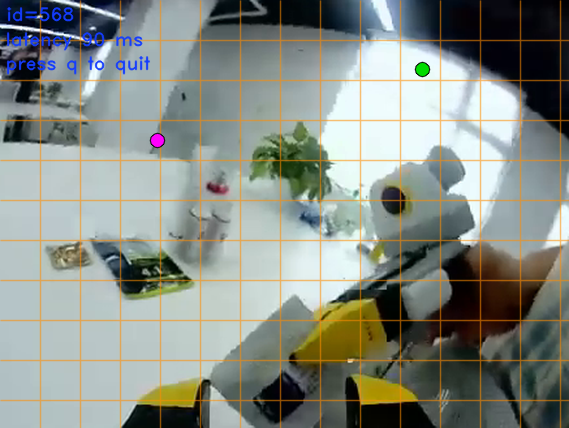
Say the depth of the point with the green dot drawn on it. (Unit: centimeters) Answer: 225
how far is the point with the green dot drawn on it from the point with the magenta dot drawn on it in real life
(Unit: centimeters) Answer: 346
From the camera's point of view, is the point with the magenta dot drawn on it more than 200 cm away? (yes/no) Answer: Yes
